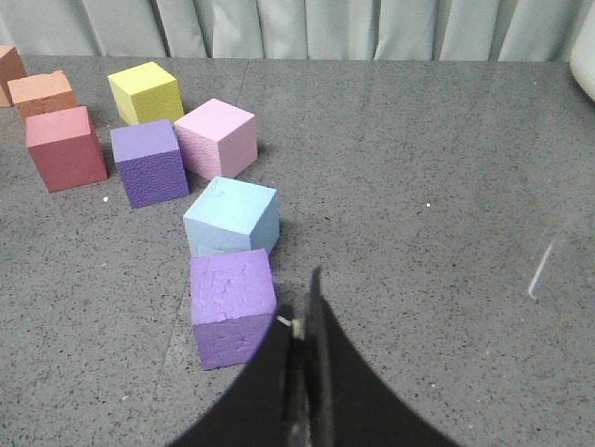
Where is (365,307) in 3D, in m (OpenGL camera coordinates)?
(0.056, -0.070, -0.386)

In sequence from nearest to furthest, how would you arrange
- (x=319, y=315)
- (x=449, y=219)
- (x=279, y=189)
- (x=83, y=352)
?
(x=319, y=315)
(x=83, y=352)
(x=449, y=219)
(x=279, y=189)

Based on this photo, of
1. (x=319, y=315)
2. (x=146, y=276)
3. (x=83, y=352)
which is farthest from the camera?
(x=146, y=276)

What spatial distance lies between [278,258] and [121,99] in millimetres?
292

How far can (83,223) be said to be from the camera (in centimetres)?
45.7

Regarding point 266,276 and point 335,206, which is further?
point 335,206

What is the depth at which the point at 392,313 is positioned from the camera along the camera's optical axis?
1.254 ft

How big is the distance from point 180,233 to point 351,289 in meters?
0.173

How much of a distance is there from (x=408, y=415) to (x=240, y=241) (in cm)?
31.0

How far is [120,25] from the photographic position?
69.0cm

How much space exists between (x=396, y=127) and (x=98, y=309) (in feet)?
1.307

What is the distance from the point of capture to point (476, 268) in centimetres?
41.6

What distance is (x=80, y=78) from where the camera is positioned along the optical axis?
0.675m

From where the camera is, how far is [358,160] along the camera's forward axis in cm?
53.3

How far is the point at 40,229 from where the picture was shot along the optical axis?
0.451 meters

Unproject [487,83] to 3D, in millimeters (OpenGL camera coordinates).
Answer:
(270, 199, -659)

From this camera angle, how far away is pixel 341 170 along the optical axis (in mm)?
519

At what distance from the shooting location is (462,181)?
1.649 feet

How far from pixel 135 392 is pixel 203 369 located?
0.160 feet

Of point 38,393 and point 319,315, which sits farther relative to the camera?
point 38,393

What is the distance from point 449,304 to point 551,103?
1.264 feet

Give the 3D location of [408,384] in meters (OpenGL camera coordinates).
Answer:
(0.080, -0.116, -0.339)

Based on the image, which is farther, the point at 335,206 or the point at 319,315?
the point at 335,206
